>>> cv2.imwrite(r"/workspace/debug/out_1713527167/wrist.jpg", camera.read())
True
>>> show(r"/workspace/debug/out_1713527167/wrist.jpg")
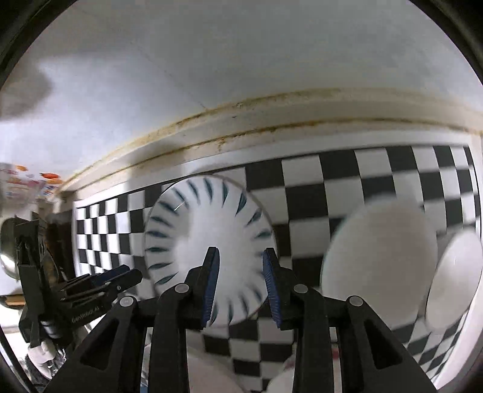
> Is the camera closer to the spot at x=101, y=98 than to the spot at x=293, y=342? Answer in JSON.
{"estimate": true}
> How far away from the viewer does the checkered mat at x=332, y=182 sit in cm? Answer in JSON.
{"estimate_cm": 17.2}
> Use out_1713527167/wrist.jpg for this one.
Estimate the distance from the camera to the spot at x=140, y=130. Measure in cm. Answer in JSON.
{"estimate_cm": 19.3}
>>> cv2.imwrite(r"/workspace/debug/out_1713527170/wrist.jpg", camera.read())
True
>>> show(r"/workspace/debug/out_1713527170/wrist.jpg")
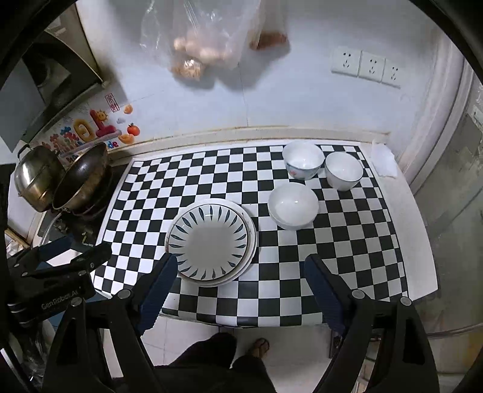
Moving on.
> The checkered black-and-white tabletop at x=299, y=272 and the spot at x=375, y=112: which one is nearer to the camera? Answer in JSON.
{"estimate": "checkered black-and-white tabletop at x=299, y=272"}
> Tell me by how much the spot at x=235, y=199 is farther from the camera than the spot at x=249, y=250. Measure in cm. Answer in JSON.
{"estimate_cm": 11.4}
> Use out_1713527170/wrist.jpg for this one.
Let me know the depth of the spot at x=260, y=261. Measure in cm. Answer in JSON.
{"estimate_cm": 37.7}
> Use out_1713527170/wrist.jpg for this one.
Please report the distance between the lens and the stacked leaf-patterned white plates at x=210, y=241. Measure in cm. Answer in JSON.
{"estimate_cm": 39.6}
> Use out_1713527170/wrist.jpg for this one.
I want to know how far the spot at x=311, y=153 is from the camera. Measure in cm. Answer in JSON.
{"estimate_cm": 45.8}
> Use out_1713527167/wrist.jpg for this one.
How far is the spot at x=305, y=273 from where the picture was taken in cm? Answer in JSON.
{"estimate_cm": 17.5}
